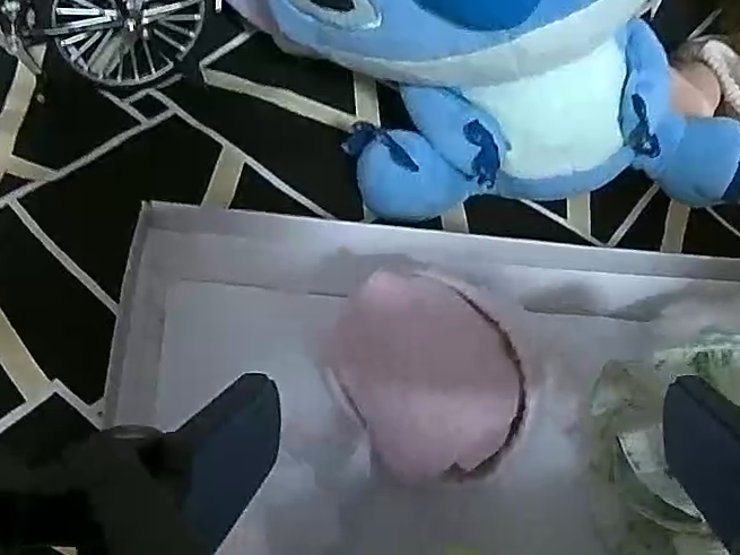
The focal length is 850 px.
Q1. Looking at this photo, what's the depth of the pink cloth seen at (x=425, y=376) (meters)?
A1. 0.206 m

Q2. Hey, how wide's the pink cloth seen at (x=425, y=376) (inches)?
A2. 1.8 in

